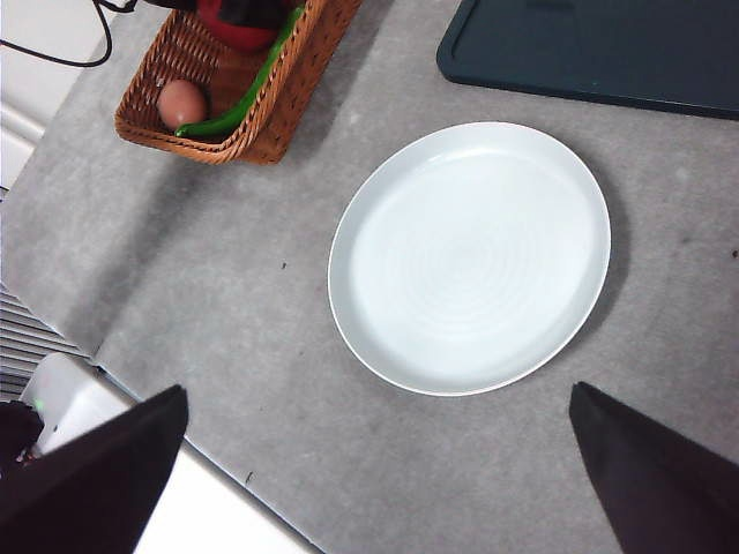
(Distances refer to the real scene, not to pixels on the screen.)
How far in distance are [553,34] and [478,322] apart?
21.3 centimetres

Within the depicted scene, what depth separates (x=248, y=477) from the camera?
14.43 inches

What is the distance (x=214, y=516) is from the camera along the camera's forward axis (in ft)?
1.216

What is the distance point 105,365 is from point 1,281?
25.9cm

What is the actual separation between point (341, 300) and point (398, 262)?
0.049 meters

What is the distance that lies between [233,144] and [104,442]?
1.116ft

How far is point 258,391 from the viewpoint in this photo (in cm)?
38.9

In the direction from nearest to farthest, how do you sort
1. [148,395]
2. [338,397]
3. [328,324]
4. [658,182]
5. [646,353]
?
[646,353]
[658,182]
[338,397]
[328,324]
[148,395]

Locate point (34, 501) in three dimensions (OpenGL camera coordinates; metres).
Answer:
(-0.050, -0.033, -0.075)

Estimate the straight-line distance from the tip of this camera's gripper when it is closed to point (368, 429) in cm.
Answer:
22.5

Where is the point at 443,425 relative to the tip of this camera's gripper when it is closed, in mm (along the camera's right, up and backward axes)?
(38, -61, -192)

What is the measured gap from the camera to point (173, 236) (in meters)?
0.498

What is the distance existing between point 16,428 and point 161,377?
0.167 metres

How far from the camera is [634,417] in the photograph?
4.01 inches

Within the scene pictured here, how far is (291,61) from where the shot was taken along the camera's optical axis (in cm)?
39.9

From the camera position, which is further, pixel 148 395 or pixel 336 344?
pixel 148 395

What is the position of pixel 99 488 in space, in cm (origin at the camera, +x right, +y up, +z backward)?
(-4.8, -3.7, -9.0)

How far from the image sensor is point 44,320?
550 millimetres

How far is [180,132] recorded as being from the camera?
1.470 ft

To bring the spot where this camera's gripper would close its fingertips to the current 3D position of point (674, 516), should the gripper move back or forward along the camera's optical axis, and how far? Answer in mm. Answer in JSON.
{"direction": "back", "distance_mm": 38}

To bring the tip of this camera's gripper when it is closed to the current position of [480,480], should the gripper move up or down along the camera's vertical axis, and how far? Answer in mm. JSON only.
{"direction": "down", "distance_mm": 86}

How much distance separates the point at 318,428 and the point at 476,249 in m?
0.161

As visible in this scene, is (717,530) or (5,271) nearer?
(717,530)

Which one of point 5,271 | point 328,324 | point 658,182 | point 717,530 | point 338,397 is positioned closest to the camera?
point 717,530

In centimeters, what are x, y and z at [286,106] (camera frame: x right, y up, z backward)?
(-7.7, 14.2, -43.8)

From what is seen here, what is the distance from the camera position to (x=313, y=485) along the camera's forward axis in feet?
1.122

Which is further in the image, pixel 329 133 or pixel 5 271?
pixel 5 271
